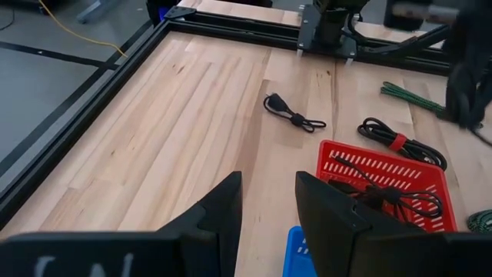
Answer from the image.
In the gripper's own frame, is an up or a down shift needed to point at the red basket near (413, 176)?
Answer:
down
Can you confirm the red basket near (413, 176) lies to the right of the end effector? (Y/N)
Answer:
Y
